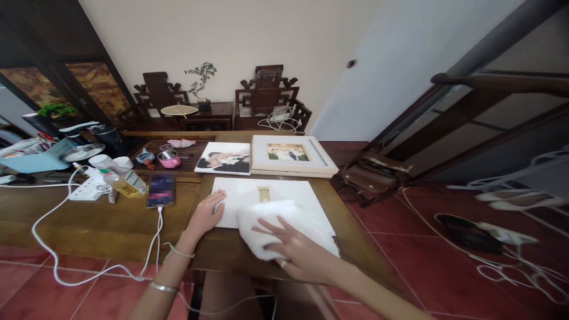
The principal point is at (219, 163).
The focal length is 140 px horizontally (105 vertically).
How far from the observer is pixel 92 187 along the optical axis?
0.502 meters

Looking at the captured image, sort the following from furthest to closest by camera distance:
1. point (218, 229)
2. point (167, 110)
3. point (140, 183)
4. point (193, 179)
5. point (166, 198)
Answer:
point (167, 110) > point (193, 179) > point (140, 183) > point (166, 198) > point (218, 229)

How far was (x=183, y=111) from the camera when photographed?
125.9 centimetres

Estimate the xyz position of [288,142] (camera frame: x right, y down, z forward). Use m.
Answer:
(0.310, -0.127, 0.640)

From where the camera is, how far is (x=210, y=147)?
26.08 inches

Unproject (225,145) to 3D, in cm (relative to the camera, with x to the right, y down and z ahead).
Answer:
(2.7, -11.2, 68.0)

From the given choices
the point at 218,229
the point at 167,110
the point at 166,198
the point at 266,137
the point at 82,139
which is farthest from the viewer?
the point at 167,110

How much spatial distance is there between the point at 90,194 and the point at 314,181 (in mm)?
762

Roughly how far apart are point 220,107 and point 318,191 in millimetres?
1289

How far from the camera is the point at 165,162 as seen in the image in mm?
617

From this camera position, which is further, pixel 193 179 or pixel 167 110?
pixel 167 110

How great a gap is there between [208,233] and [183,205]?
13.1 cm

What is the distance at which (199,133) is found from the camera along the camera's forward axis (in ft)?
3.012

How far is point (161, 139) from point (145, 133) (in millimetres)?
141

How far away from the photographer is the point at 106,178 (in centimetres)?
38.5

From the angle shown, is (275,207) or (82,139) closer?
(275,207)

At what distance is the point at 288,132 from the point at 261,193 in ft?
1.960

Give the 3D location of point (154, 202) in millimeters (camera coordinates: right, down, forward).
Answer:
(-188, 151, 410)

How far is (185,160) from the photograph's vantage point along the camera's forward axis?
714 millimetres

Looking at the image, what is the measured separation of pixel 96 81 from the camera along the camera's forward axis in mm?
1329

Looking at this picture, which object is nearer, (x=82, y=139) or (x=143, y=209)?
(x=143, y=209)

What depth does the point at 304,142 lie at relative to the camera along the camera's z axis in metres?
0.623

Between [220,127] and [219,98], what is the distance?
0.691 meters
